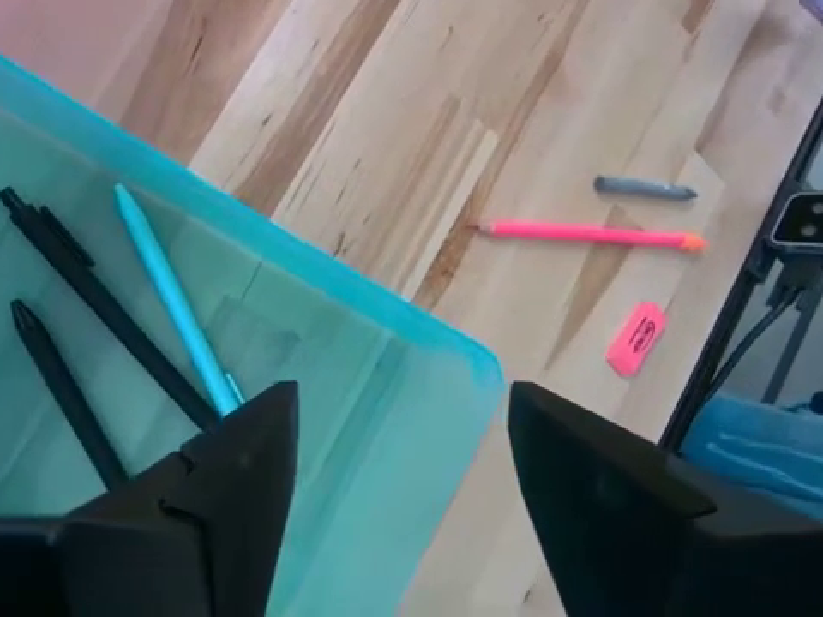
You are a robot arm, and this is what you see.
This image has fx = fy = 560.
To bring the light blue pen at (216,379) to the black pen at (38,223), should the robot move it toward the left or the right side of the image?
left
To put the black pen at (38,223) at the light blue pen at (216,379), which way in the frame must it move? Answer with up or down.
down
